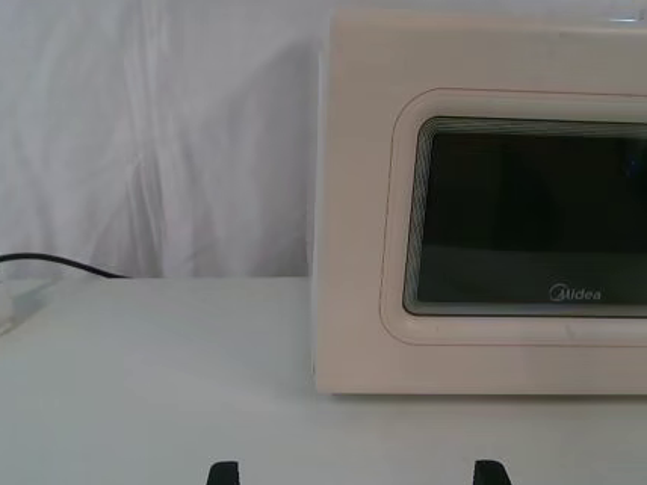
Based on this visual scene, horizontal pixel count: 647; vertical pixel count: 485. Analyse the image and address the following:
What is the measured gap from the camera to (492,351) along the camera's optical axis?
39.5 cm

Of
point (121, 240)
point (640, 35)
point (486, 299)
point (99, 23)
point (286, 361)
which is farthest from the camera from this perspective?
point (121, 240)

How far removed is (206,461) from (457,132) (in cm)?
24.1

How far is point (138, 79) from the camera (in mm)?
621

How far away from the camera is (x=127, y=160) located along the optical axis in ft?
2.12

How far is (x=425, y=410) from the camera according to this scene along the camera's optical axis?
40.3 centimetres

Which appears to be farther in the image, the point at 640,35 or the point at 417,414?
the point at 417,414

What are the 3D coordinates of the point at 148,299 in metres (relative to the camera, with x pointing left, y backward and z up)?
(0.166, -0.568, -0.055)

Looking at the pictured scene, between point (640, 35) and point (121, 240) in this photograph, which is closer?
point (640, 35)

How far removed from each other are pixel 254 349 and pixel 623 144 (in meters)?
0.30

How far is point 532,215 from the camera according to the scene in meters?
0.37

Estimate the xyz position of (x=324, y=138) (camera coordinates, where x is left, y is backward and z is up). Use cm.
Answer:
(0.0, -34.3, 5.9)

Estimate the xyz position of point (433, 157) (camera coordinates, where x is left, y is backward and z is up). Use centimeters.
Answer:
(-6.3, -35.0, 4.9)

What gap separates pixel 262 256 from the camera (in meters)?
0.69

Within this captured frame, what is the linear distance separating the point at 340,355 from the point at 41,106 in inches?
17.17

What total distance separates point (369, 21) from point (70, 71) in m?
0.41

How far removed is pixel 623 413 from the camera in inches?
15.88

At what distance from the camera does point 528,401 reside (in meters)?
0.41

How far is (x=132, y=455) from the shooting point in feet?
1.15

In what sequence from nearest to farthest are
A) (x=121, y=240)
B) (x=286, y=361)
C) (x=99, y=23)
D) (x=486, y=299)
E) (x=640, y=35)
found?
(x=640, y=35), (x=486, y=299), (x=286, y=361), (x=99, y=23), (x=121, y=240)

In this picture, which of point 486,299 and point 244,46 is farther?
point 244,46

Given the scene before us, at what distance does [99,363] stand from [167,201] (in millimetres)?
249

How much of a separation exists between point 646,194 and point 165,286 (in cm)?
43.4
